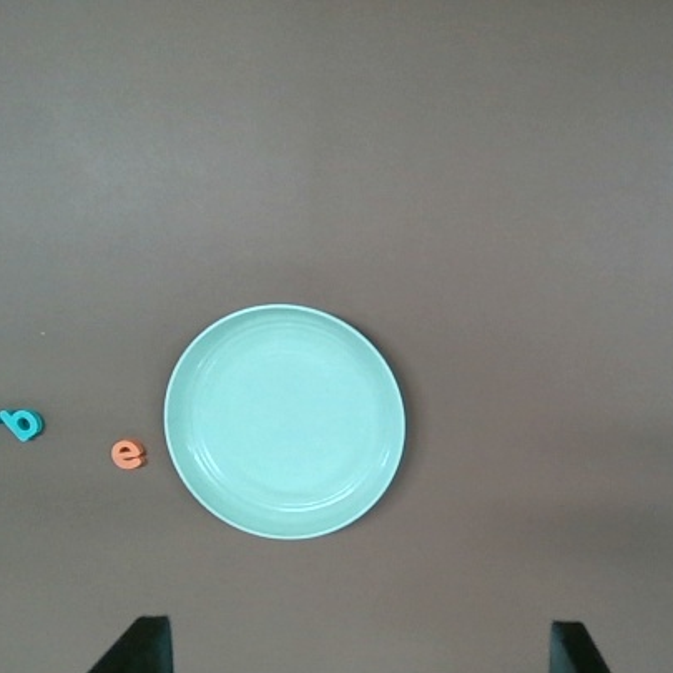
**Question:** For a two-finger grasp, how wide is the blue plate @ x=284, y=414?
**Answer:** 7.8 inches.

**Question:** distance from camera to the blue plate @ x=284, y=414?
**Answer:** 21.4 inches.

